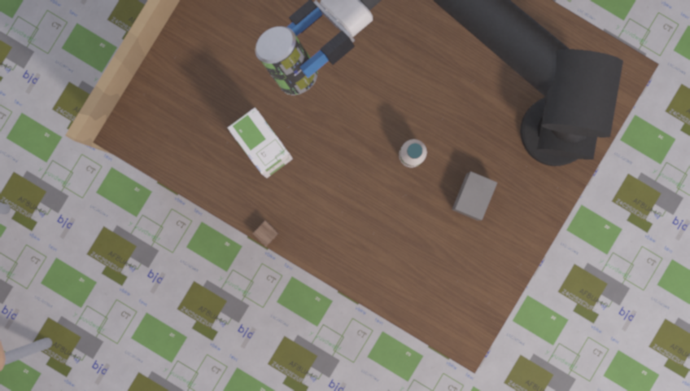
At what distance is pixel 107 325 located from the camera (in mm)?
3050

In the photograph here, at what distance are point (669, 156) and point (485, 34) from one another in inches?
55.90

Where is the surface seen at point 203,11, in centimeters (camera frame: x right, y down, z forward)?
(-28.7, -37.4, 229.5)

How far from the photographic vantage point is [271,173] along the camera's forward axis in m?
2.266

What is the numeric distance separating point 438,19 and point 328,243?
508 mm

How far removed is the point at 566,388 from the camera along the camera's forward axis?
305.0 cm

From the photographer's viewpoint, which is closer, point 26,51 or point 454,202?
point 454,202

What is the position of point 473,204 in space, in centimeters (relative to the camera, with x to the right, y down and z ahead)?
(25.3, 1.7, 221.4)

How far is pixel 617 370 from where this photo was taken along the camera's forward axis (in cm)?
305.2

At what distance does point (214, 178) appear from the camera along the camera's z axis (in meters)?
2.283

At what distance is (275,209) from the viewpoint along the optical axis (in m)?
2.282

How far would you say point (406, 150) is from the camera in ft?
7.179

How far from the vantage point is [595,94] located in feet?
5.604

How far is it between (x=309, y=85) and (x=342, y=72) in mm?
346

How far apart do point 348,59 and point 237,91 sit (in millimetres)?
236

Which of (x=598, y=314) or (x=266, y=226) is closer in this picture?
(x=266, y=226)
